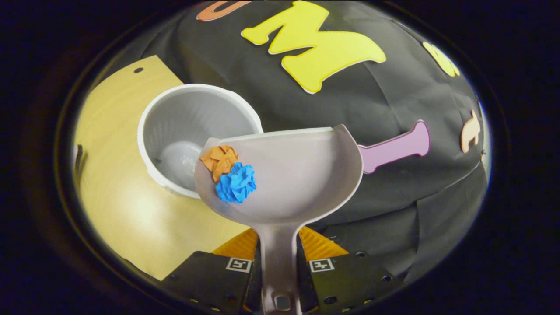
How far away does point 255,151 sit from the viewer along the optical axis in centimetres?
19.0

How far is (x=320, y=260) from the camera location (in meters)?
0.068

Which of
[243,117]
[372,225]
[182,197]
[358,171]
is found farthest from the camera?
[372,225]

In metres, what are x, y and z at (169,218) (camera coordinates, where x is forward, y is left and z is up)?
(0.270, 0.270, -0.137)

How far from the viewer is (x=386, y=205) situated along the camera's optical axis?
1.358ft

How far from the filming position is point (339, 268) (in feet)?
0.187

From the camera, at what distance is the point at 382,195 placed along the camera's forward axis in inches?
15.55

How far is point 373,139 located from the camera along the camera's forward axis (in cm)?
29.4

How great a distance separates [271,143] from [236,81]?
29.1 cm

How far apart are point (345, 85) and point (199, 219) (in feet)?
1.694

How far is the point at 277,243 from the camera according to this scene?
0.332ft

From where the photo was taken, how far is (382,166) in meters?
0.330

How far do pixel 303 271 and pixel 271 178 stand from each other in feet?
0.406

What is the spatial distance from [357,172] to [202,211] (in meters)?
0.376

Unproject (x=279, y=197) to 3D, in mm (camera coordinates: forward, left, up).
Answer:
(162, -4, -33)

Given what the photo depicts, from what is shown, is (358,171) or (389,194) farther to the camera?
(389,194)

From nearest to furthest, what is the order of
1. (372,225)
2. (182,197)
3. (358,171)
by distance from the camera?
(358,171) < (182,197) < (372,225)

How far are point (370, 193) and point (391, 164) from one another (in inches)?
5.92

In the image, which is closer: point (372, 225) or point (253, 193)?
point (253, 193)

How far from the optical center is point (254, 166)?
0.183 metres

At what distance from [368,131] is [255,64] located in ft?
1.108

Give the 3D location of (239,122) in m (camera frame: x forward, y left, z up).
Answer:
(0.242, 0.066, 0.100)

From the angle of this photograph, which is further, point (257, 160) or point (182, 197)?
point (182, 197)
